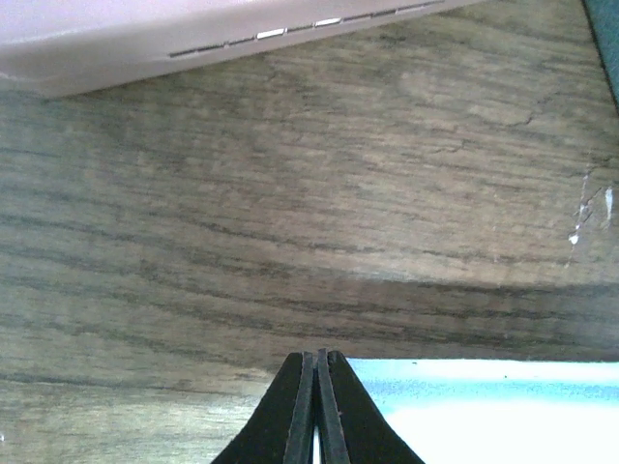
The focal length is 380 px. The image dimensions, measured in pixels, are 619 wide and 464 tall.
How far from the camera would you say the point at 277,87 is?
114mm

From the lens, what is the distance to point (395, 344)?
0.124m

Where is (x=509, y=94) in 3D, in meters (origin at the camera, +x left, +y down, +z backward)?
(-0.065, -0.047, -0.124)

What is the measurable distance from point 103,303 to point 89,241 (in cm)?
1.9

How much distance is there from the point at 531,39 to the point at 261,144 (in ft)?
0.314

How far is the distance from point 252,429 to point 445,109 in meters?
0.108

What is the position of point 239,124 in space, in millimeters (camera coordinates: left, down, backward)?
(22, -33, -113)

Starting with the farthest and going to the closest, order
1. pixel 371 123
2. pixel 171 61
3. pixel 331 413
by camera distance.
pixel 371 123
pixel 171 61
pixel 331 413

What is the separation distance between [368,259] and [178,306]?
60 mm

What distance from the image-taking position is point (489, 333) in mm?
129

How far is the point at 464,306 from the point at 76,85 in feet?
0.435

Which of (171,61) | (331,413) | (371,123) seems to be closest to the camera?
(331,413)

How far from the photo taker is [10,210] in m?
0.106

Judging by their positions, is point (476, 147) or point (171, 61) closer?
point (171, 61)

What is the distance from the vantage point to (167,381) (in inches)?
4.53

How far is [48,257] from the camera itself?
0.354 ft

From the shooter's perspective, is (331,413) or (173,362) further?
(173,362)

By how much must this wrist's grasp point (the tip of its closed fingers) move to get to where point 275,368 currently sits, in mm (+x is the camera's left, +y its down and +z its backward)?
(13, 7, -24)

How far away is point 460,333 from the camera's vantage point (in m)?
0.127

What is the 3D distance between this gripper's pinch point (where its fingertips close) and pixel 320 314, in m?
0.027

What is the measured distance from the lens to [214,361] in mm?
117

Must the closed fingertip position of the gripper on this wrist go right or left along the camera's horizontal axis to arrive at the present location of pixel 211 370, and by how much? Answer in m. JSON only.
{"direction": "left", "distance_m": 0.032}

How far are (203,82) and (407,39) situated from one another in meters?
0.064

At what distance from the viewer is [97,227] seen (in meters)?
0.109

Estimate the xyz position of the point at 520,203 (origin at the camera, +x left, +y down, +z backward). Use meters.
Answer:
(-0.070, -0.011, -0.127)

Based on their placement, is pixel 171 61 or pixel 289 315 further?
pixel 289 315

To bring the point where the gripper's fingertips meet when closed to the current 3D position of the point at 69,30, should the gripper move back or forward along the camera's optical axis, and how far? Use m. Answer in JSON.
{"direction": "back", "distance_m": 0.017}
